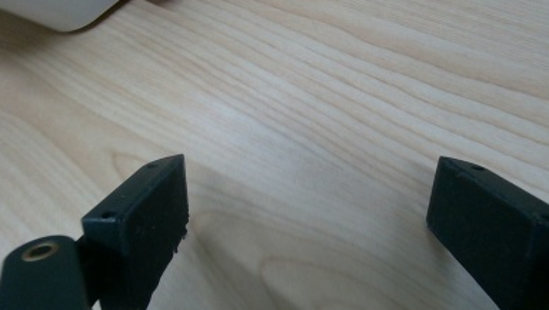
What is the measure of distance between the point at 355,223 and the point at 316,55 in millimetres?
84

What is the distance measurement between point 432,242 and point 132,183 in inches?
3.67

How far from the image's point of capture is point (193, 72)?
15.1 cm

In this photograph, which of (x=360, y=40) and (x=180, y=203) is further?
(x=360, y=40)

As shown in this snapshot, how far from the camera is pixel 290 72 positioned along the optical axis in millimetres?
146

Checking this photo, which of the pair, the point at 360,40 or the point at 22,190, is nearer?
the point at 22,190

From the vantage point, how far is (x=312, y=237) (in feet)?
0.348

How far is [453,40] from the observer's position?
147mm

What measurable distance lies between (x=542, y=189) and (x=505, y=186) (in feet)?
0.181

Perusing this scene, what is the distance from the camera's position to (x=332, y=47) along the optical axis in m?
0.151

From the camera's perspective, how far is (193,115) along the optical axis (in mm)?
138

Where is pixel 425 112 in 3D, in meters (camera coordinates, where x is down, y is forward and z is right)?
(-0.018, 0.128, 0.062)

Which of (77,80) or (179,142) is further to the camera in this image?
(77,80)

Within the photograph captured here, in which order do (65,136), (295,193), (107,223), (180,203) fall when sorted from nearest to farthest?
1. (107,223)
2. (180,203)
3. (295,193)
4. (65,136)

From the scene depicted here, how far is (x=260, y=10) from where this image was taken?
0.170 meters

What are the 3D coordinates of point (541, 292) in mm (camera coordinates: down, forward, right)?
(28, 61, 53)

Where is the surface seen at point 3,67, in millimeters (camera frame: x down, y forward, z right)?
(-46, 166, -144)

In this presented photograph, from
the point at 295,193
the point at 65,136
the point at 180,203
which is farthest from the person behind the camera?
the point at 65,136

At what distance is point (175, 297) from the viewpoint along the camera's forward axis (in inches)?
3.94

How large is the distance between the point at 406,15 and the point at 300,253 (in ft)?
0.433

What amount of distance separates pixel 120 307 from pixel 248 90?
101mm

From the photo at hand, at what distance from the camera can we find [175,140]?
132 millimetres

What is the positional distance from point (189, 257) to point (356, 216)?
60 millimetres
